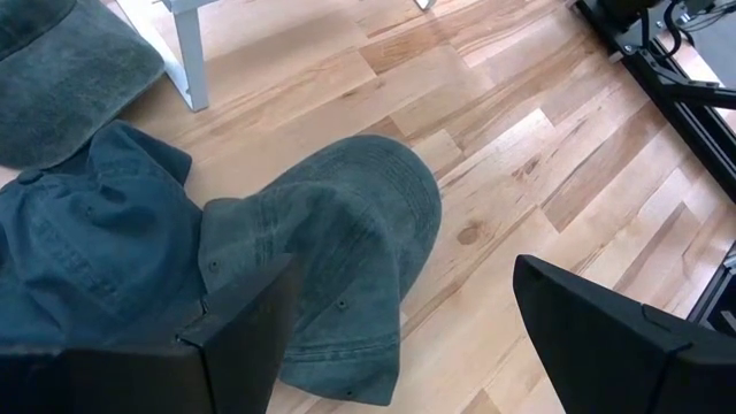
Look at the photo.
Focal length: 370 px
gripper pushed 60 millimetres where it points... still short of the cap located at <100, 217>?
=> yes
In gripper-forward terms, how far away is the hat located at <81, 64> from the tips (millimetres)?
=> 206 millimetres
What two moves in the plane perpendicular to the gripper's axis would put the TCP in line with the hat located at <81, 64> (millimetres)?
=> left: 233 millimetres, up: 64 millimetres
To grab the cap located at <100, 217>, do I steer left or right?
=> left
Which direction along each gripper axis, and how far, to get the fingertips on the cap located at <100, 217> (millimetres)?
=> left: 188 millimetres, down: 32 millimetres, forward: 129 millimetres
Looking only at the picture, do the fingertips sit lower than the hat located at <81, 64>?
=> yes
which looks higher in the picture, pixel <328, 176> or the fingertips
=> pixel <328, 176>
